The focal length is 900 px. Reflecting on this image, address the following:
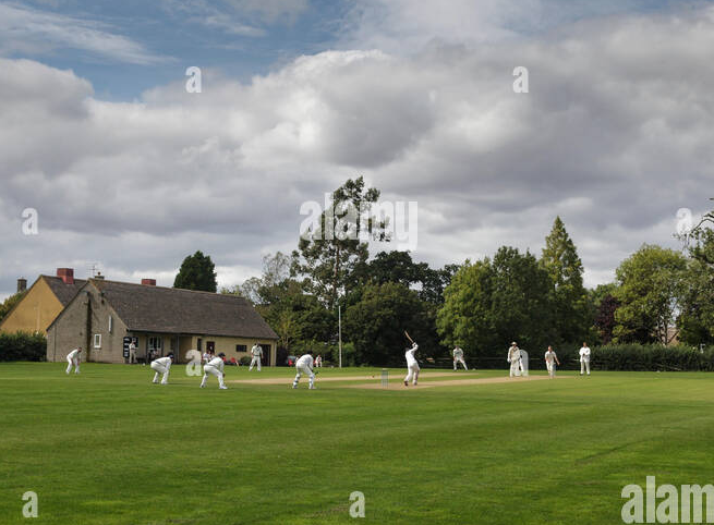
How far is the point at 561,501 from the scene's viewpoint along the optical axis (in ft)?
37.2

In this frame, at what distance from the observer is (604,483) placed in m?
12.8

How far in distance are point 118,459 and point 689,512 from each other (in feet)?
27.9

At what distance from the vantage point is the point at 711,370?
74.3 m

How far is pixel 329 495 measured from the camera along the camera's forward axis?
37.7 feet

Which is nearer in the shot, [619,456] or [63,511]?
[63,511]

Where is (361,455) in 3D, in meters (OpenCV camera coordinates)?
(0.07, 3.29, 15.25)

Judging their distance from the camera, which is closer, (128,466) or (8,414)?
(128,466)

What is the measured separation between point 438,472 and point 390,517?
3510 millimetres

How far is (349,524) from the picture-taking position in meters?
9.75

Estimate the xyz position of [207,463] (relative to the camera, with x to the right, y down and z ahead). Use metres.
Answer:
(-2.31, 3.11, 13.90)

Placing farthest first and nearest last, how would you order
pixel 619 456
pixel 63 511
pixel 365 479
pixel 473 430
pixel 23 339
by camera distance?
pixel 23 339, pixel 473 430, pixel 619 456, pixel 365 479, pixel 63 511

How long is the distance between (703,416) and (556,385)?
17.8 meters

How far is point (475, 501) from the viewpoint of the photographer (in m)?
11.2

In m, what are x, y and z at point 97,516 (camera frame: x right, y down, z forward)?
(-2.85, 2.80, 9.88)

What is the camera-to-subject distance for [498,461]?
14.8m

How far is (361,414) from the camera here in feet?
76.2

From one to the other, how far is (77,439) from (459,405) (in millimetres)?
13236

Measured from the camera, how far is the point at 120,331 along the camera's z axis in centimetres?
7772

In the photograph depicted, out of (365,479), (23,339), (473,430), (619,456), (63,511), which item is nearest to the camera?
(63,511)

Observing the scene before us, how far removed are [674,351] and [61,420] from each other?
212 feet

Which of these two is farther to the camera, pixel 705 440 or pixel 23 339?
pixel 23 339

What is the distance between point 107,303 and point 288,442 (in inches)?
2549
